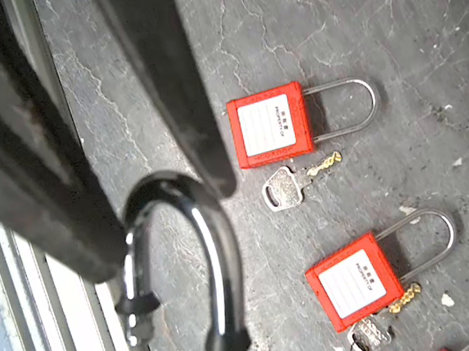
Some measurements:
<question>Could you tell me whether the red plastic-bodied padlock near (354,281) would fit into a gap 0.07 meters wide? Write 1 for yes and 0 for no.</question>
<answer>1</answer>
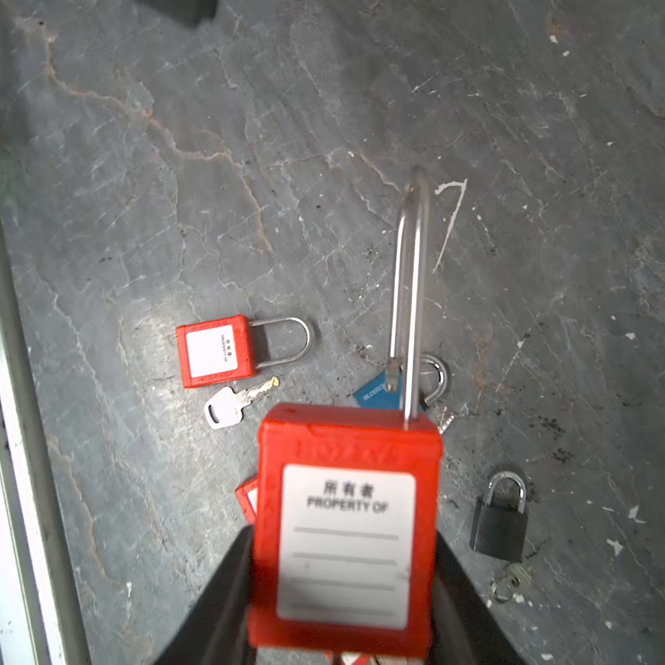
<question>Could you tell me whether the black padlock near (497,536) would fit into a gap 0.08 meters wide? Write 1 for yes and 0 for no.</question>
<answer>1</answer>
